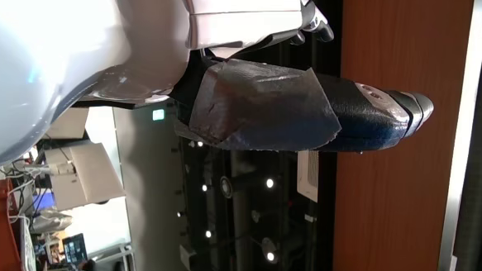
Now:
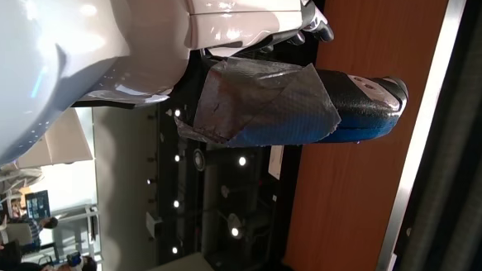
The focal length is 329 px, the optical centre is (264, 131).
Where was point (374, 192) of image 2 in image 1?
[422, 191]
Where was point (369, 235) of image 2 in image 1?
[423, 238]
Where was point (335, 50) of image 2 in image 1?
[360, 52]
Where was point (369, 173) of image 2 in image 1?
[415, 172]
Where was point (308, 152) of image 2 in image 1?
[345, 159]
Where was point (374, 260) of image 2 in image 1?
[433, 264]
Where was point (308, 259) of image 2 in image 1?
out of view
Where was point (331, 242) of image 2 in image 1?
[382, 250]
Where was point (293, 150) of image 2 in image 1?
[329, 159]
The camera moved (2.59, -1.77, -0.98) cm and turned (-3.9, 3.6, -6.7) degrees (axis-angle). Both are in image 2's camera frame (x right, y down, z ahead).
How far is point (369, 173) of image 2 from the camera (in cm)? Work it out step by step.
Same point in image 1: (415, 172)
Lens distortion: small
Without the rotation = (415, 172) rotated by (3.9, -3.6, 6.7) degrees = (385, 164)
Parallax in x = 385 − 369 = 16 px
Pixels from centre = 385 − 264 = 121 px
Depth = (focal length × move right − pixels from centre × move ahead) / parallax = (329 × 2.59 − 121 × (-0.98)) / 16 = (852.11 − (-118.58)) / 16 = 970.69 / 16 = 60.7 cm
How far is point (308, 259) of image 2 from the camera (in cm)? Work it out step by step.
Same point in image 1: out of view, so can't triangulate
Depth ≈ 79.1 cm
